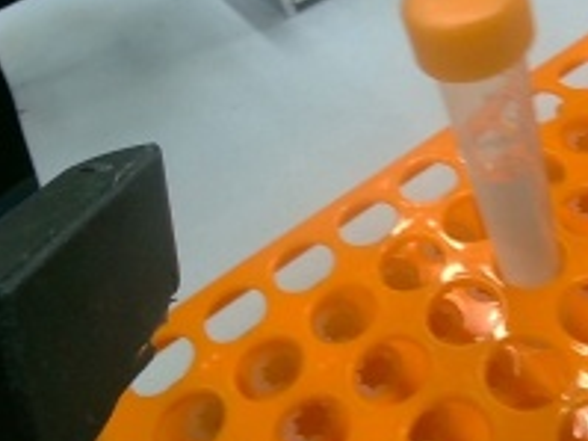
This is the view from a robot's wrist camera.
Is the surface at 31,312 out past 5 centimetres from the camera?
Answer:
yes
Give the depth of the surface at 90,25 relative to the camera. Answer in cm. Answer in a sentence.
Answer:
The camera depth at the surface at 90,25 is 50.3 centimetres.
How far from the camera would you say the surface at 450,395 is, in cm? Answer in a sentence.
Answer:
In this image, the depth of the surface at 450,395 is roughly 14.3 centimetres.
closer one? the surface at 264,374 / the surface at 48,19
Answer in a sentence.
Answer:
When the surface at 264,374 and the surface at 48,19 are compared by distance to the camera, the closer is the surface at 264,374.
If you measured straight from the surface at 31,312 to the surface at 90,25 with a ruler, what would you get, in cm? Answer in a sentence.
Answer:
The segment joining the surface at 31,312 and the surface at 90,25 has a length of 47.4 centimetres.
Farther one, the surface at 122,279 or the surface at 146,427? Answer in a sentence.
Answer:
Between the surface at 146,427 and the surface at 122,279, the one that lies farther from the camera is the surface at 146,427.
